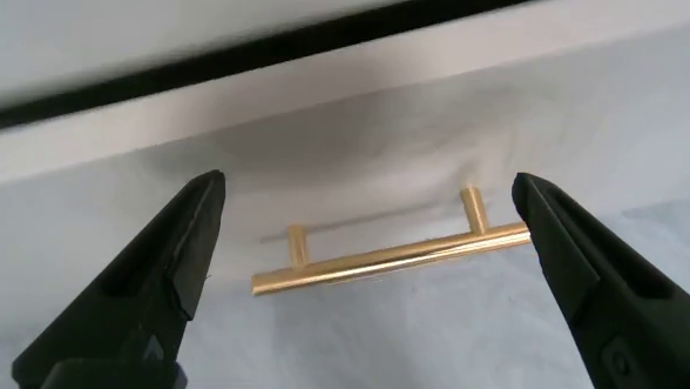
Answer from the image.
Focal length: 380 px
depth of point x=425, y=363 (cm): 62
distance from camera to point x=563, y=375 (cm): 60
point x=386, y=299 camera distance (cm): 65
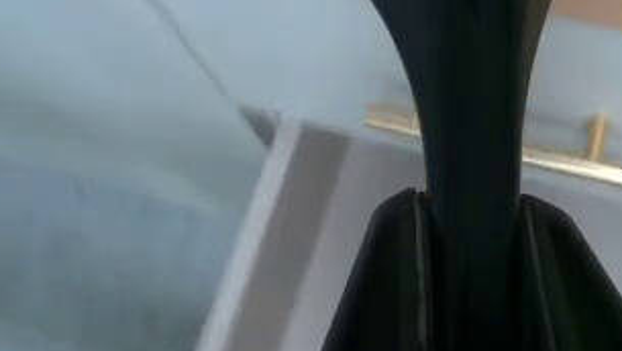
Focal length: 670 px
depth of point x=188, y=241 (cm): 113
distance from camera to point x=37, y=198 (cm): 121
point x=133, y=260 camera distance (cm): 114
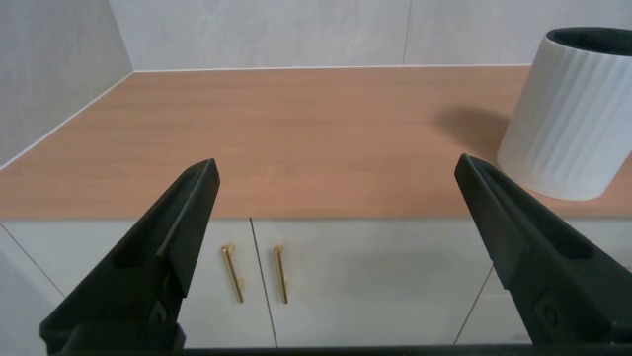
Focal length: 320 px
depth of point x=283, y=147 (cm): 58
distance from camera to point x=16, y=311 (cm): 57
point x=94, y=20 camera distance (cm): 77
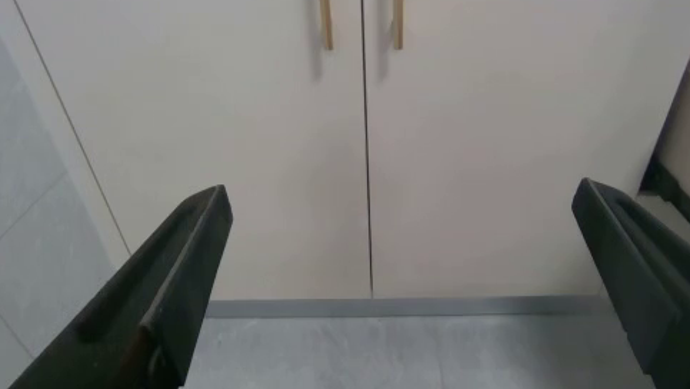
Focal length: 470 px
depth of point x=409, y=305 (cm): 95
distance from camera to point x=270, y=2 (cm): 56
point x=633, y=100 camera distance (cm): 61
